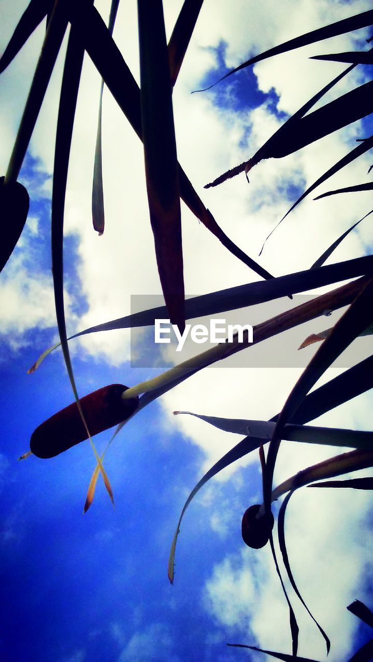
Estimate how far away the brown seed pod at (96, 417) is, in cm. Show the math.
Edge pixels: (31, 451), (138, 397)
Real span: about 15.5 cm
Apparent span = sqrt((138 - 31)^2 + (451 - 397)^2) = 120 px
Focal length: about 330 px
Depth = focal length * real span / apparent span = 330 * 15.5 / 120 = 42.6 cm
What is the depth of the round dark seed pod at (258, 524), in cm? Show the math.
Edge pixels: (257, 504), (257, 549)
Real span: about 6.0 cm
Apparent span = 549 - 504 = 45 px
Depth = focal length * real span / apparent span = 330 * 6.0 / 45 = 44.0 cm
